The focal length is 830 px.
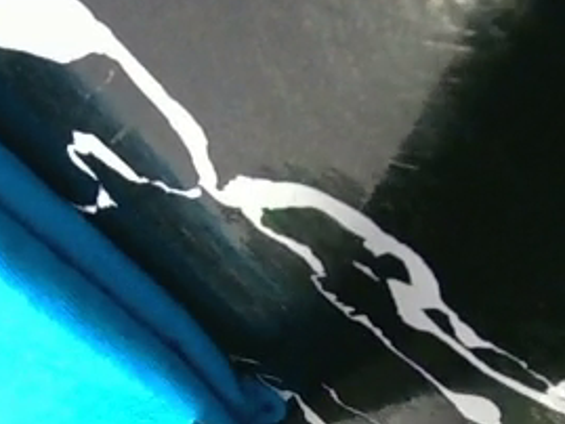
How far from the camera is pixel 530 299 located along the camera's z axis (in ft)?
0.266

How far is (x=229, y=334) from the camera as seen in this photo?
0.424 feet

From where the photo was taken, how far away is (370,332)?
0.339ft

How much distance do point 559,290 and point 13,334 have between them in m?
0.102

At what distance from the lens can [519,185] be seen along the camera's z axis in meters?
0.071

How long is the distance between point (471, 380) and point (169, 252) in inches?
1.88

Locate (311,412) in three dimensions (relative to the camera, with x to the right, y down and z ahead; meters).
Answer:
(0.005, 0.033, 0.133)

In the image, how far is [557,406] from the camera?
91 mm

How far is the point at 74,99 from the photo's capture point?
0.105m

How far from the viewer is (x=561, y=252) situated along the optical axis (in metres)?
0.074

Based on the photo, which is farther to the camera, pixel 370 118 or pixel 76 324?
pixel 76 324

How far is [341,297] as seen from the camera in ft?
0.333

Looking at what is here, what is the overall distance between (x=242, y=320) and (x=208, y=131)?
3.9cm

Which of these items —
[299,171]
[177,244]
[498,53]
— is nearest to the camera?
[498,53]

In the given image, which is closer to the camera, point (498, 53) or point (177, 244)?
point (498, 53)

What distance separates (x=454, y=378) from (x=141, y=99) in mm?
50

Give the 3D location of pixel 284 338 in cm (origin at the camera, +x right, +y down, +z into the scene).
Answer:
(0.0, 1.9, 11.9)

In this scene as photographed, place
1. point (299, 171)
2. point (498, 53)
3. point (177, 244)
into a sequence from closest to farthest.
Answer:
point (498, 53)
point (299, 171)
point (177, 244)

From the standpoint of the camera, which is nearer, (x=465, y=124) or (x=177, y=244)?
(x=465, y=124)

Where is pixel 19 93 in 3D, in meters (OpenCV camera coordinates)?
(-0.035, -0.016, 0.112)

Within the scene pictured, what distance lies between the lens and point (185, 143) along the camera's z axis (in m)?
0.097
